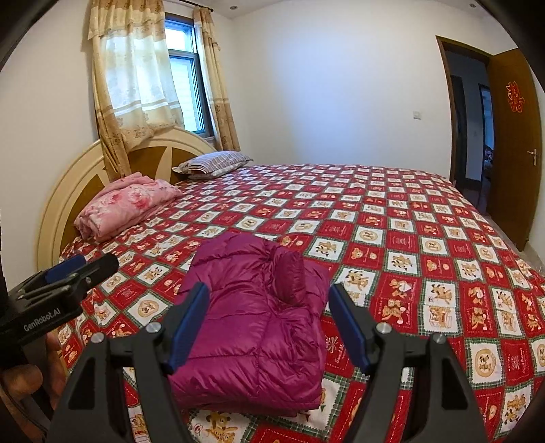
[request] Which is closer to where the photo was taken from, the surface at (246,327) or the surface at (361,298)?
[reply] the surface at (246,327)
[request] Looking at this photo, what's the depth of the surface at (320,137)?
[reply] 2.12 m
[request] Compute the depth of the surface at (222,168) in camera coordinates.
[reply] 1.55 m
[request] Tell me the distance from the viewpoint to the surface at (166,69).
[reply] 1.21 m
[request] Please tell me the depth of the surface at (140,338) as seen from the camera.
[reply] 0.07 m
[request] Checking: how far is the surface at (228,153) from my camera right now?
[reply] 1.69 m
